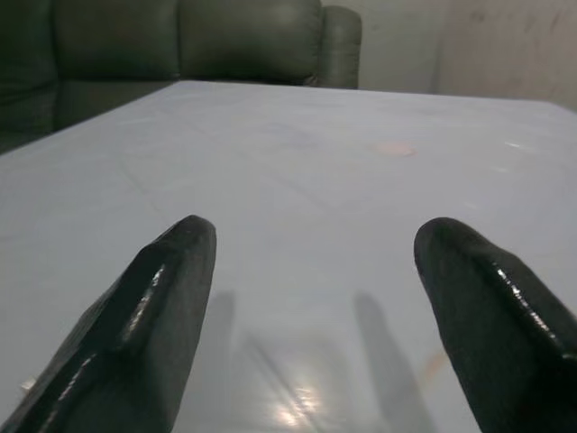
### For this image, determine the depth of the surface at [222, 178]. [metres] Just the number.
0.315

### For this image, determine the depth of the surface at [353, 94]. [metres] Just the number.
0.714

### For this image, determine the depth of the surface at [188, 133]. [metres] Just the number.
0.436

